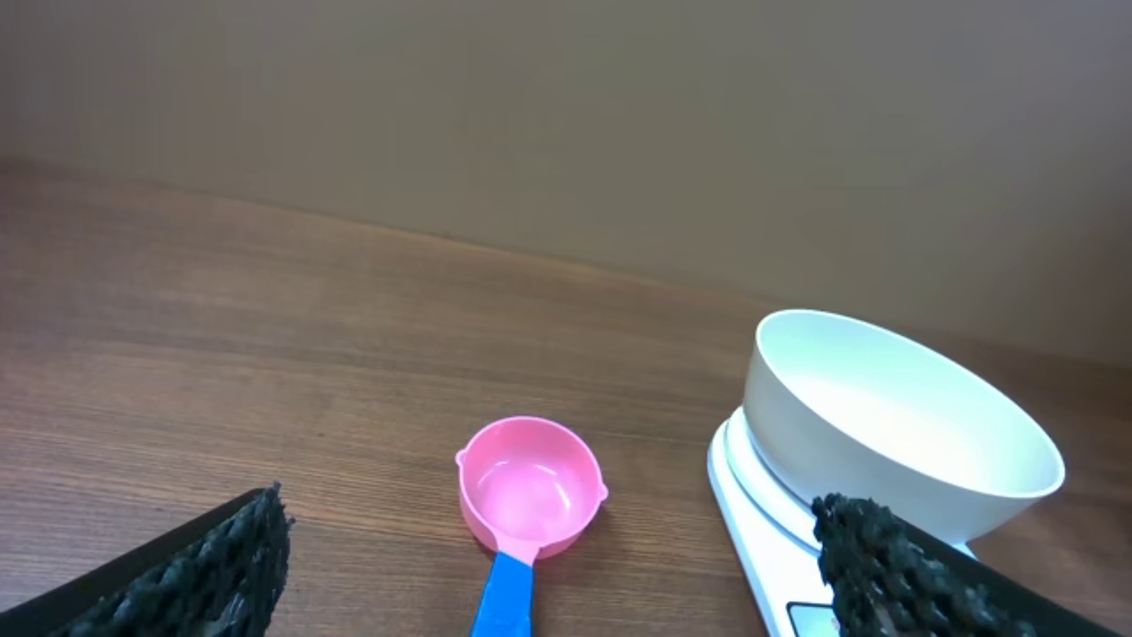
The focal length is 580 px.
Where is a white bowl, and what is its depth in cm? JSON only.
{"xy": [881, 425], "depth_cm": 39.5}
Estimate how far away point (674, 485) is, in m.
0.365
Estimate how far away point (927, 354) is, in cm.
38.4
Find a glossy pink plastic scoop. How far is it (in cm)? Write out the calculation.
Location: (533, 487)
Endpoints: (470, 530), (592, 519)
Size in pixels = √((592 − 470)² + (530 − 519)²) = 122 px
Real size ≈ 6.1 cm
Distance = focal length × real size ÷ size in pixels = 580 × 6.1 ÷ 122 = 29.0 cm
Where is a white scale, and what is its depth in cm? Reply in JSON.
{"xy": [768, 515], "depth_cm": 32.3}
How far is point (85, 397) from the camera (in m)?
0.312
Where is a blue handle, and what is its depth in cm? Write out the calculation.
Location: (508, 591)
Endpoints: (482, 594), (532, 597)
Size in pixels = √((532 − 482)² + (597 − 594)²) = 50 px
Real size ≈ 2.1 cm
Distance = focal length × real size ÷ size in pixels = 580 × 2.1 ÷ 50 = 24.4 cm
